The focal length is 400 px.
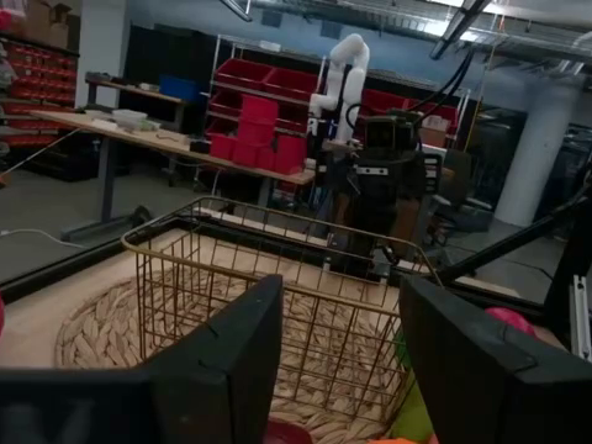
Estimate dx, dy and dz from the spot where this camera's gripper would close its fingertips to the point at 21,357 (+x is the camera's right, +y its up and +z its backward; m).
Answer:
(-0.256, -0.099, -0.247)

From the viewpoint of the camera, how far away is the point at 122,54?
14.836 ft

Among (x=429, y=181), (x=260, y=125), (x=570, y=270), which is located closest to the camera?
(x=429, y=181)

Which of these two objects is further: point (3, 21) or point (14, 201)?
point (3, 21)

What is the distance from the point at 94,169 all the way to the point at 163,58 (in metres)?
1.54

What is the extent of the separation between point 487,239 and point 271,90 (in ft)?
9.27

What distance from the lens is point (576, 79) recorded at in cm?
458.4

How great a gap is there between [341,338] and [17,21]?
14.736 feet

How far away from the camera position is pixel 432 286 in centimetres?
9.5

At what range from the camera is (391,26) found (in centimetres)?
448.7

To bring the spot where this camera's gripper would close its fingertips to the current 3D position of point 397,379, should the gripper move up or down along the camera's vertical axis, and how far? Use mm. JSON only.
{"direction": "down", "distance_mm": 152}

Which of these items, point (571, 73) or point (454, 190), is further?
point (571, 73)

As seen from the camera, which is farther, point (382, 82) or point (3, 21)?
point (382, 82)

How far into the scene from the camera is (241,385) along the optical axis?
2.52 inches

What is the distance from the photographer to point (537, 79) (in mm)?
4651

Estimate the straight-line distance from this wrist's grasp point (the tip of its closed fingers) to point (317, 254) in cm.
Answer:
66.1

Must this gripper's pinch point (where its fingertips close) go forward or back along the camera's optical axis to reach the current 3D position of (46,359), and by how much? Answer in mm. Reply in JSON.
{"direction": "forward", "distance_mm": 251}

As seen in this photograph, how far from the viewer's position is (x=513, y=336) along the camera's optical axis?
6.9cm

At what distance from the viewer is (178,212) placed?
2.564 ft

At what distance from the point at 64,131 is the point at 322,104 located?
10.453 ft

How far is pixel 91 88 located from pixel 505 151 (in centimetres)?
483.4

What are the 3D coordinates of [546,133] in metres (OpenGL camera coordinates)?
(3.016, 1.060, -4.665)

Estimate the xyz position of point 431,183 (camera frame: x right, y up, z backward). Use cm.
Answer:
(19.0, 5.5, -55.6)

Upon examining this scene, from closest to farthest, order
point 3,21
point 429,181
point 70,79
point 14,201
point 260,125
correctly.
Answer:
point 429,181, point 260,125, point 14,201, point 3,21, point 70,79

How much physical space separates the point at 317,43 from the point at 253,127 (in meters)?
2.86

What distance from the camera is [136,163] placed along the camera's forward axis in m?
4.48

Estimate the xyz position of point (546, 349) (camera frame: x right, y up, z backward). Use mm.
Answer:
(42, -21, -64)
